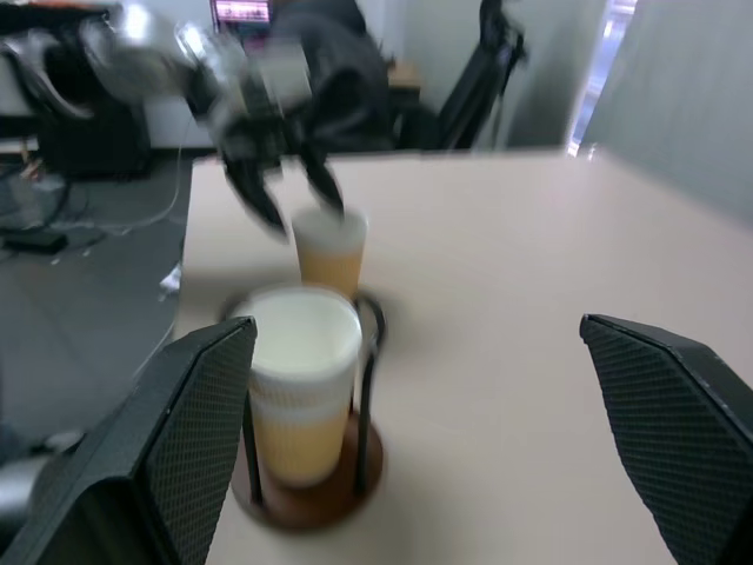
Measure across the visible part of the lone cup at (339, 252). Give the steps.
Actual size ≈ 5.9 cm
Edge pixels: (297, 249), (363, 255)
Size in the image = √((363 - 297)² + (255 - 249)²) = 66 px
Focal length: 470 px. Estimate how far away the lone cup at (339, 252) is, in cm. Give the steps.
Depth = focal length · actual size / size in the image = 470 · 5.9 / 66 = 42.0 cm
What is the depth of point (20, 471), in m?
0.431
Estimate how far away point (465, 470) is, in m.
0.314
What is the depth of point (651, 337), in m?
0.082
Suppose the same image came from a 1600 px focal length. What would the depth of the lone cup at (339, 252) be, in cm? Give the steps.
Depth = focal length · actual size / size in the image = 1600 · 5.9 / 66 = 143.0 cm
